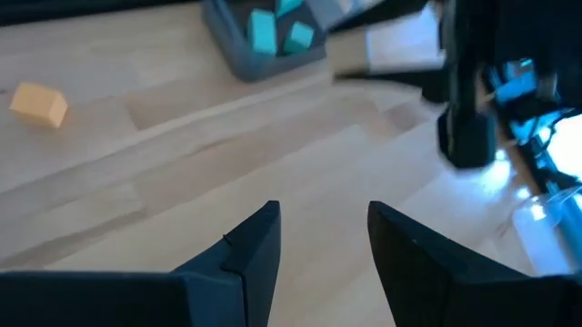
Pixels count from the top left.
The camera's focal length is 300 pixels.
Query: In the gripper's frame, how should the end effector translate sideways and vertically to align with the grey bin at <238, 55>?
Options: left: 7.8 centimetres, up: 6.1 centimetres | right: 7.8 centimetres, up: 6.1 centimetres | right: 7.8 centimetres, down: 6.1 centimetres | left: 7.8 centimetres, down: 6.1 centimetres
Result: left: 7.8 centimetres, up: 6.1 centimetres
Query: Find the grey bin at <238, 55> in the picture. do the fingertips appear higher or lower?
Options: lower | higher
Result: lower
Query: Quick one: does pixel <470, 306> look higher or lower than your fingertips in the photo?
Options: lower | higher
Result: lower
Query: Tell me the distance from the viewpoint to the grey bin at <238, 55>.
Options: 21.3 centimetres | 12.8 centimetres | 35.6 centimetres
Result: 35.6 centimetres
